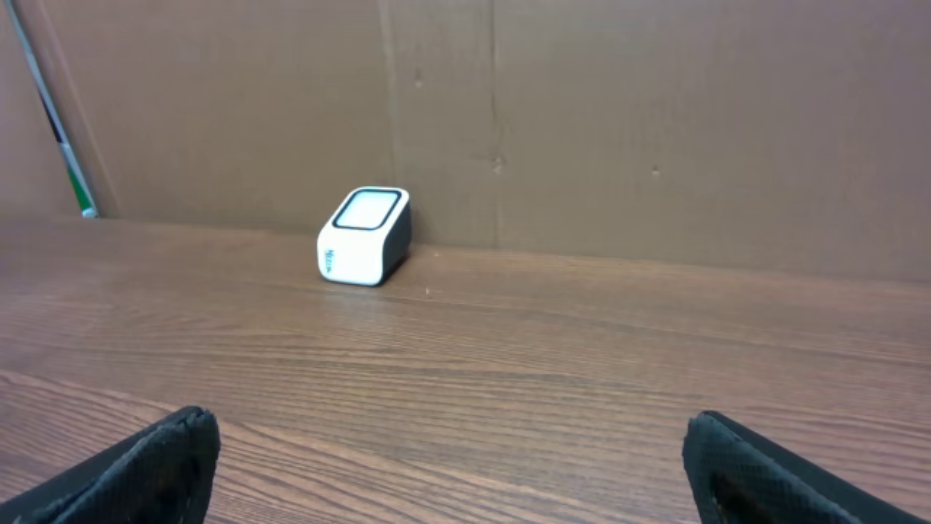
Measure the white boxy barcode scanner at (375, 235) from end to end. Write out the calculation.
Physical span ≈ 11.5 cm
Opposite edges: (319, 235), (410, 235)
Span in pixels = 410 − 319 = 91 px
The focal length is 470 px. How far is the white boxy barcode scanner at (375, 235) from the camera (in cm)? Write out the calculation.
Distance = focal length × physical span / span in pixels = 470 × 11.5 / 91 = 59.4 cm
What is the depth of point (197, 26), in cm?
69.2
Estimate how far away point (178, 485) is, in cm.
8.1
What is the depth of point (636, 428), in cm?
34.5
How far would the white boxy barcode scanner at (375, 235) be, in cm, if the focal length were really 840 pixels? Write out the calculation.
Distance = focal length × physical span / span in pixels = 840 × 11.5 / 91 = 106.2 cm
